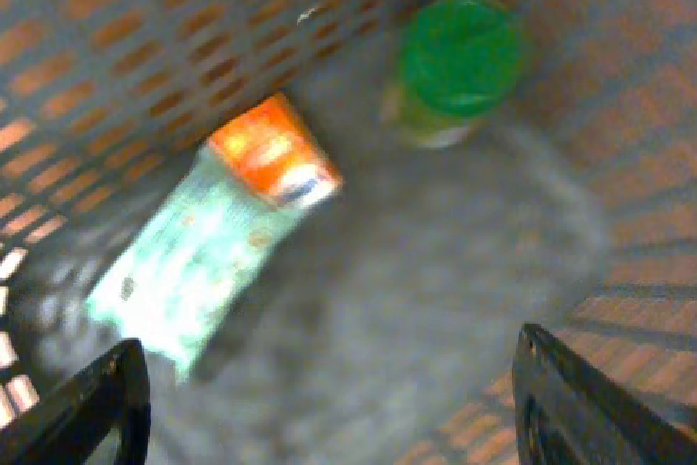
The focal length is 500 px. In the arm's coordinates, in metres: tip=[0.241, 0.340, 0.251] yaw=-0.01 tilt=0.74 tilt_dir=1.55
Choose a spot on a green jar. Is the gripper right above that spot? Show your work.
Green jar: at (461, 64)
Spot straight below the gripper: (315, 343)
Gap right in the picture: about 0.079 m
Gap up in the picture: about 0.147 m
Picture right, in the arm's axes = (cos(yaw), sin(yaw)) = (cos(-0.01), sin(-0.01)) = (1.000, -0.010)
Picture up, in the arm's axes = (-sin(yaw), cos(yaw)) = (0.010, 1.000)
Move = gap right * picture right + gap up * picture up = 0.079 * (1.000, -0.010) + 0.147 * (0.010, 1.000) = (0.080, 0.146) m
New position = tip + move = (0.241, 0.340) + (0.080, 0.146) = (0.321, 0.486) m
Distance to move = sqrt(0.080^2 + 0.146^2) = 0.166 m
Lined up (within 0.02 m)? 0.166 >= 0.02, so no
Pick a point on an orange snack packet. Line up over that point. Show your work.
Orange snack packet: at (265, 147)
Spot straight below the gripper: (315, 343)
Gap right in the picture: about -0.033 m
Gap up in the picture: about 0.121 m
Picture right, in the arm's axes = (cos(yaw), sin(yaw)) = (cos(-0.01), sin(-0.01)) = (1.000, -0.010)
Picture up, in the arm's axes = (-sin(yaw), cos(yaw)) = (0.010, 1.000)
Move = gap right * picture right + gap up * picture up = -0.033 * (1.000, -0.010) + 0.121 * (0.010, 1.000) = (-0.032, 0.121) m
New position = tip + move = (0.241, 0.340) + (-0.032, 0.121) = (0.209, 0.461) m
Distance to move = sqrt((-0.032)^2 + 0.121^2) = 0.125 m
Lined up before moving (within 0.02 m)? 0.125 >= 0.02, so no
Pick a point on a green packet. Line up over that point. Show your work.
Green packet: at (169, 288)
Spot straight below the gripper: (315, 343)
Gap right in the picture: about -0.086 m
Gap up in the picture: about 0.032 m
Picture right, in the arm's axes = (cos(yaw), sin(yaw)) = (cos(-0.01), sin(-0.01)) = (1.000, -0.010)
Picture up, in the arm's axes = (-sin(yaw), cos(yaw)) = (0.010, 1.000)
Move = gap right * picture right + gap up * picture up = -0.086 * (1.000, -0.010) + 0.032 * (0.010, 1.000) = (-0.086, 0.033) m
New position = tip + move = (0.241, 0.340) + (-0.086, 0.033) = (0.155, 0.373) m
Distance to move = sqrt((-0.086)^2 + 0.033^2) = 0.092 m
Lined up before moving (within 0.02 m)? 0.092 >= 0.02, so no
